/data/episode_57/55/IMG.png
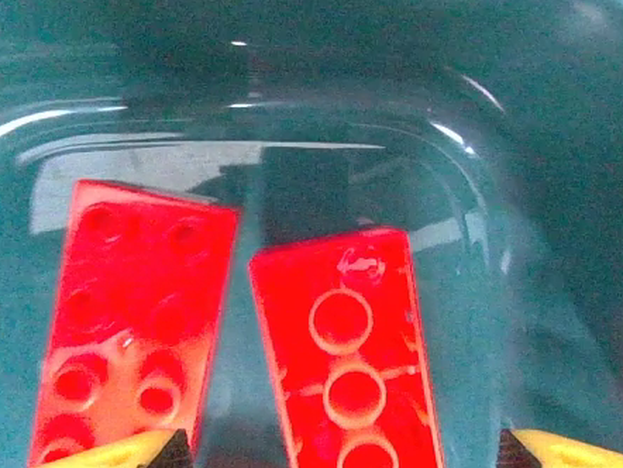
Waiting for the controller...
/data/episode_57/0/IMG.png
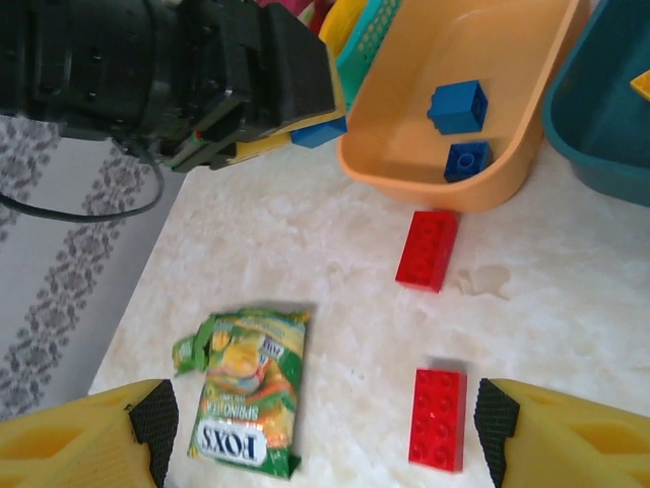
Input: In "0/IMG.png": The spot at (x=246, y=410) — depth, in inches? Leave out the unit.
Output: 14.2
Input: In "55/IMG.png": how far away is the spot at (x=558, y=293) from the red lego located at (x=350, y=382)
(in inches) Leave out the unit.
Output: 1.9
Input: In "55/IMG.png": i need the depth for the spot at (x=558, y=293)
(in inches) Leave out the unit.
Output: 4.6
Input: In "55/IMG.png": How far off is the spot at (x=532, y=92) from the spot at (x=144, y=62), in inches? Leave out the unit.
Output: 2.9
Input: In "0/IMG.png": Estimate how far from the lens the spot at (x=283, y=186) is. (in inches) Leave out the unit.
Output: 19.6
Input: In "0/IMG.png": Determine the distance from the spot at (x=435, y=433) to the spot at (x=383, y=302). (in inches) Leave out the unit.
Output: 4.6
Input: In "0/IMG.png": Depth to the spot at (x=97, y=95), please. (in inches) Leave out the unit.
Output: 5.8
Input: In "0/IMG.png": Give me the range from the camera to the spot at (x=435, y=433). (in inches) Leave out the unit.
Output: 10.5
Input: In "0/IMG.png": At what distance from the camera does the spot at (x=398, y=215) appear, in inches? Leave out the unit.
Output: 14.9
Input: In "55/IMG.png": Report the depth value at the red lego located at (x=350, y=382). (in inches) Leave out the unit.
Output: 4.5
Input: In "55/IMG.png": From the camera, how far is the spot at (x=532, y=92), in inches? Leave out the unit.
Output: 3.9
